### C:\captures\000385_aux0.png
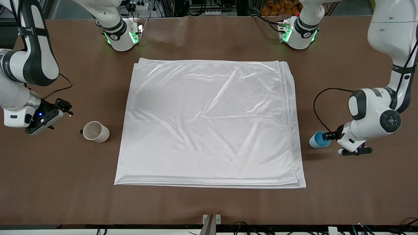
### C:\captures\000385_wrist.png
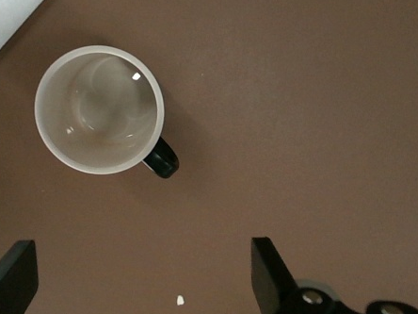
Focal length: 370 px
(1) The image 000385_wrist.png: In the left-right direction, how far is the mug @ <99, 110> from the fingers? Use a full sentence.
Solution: The lateral offset of the mug @ <99, 110> from the gripper fingertips is 54 millimetres left.
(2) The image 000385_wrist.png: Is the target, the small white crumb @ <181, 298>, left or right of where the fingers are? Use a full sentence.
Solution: With the gripper as reference, the small white crumb @ <181, 298> sits to the right.
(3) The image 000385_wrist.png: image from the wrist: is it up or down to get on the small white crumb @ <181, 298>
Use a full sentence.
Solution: Going by the hand-eye camera, the hand must shift toward the small white crumb @ <181, 298> down.
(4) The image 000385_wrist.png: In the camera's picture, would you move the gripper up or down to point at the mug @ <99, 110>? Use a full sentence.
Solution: Seen from the hand camera, aiming at the mug @ <99, 110> calls for a shift up.
